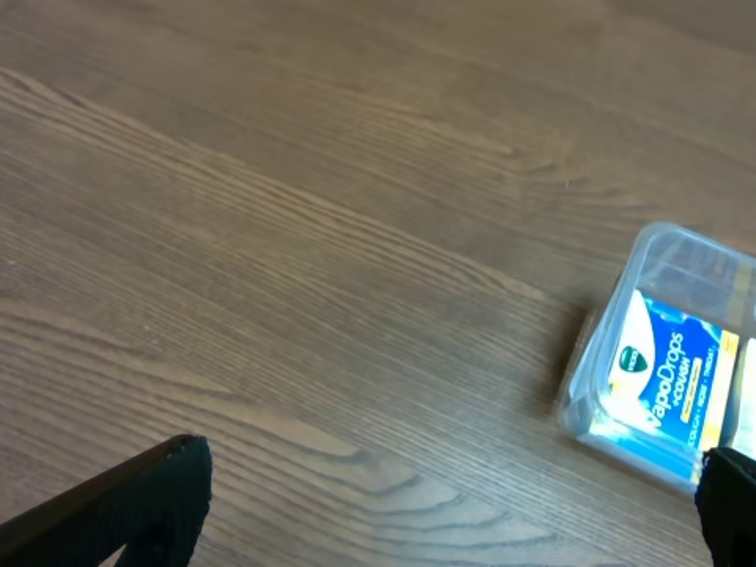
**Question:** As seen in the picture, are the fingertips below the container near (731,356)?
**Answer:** Yes.

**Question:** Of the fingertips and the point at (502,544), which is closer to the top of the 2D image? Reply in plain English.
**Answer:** The fingertips are closer to the top edge than the point at (502,544).

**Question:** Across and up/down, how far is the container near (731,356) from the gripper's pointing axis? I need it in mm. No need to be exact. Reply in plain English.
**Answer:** To center the container near (731,356) on the tool axis, the gripper moves 195 mm right and 129 mm down.

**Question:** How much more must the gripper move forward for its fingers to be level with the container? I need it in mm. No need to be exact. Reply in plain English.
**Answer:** Depth-wise, along the approach, the container lies in front of the fingers by 226 mm.

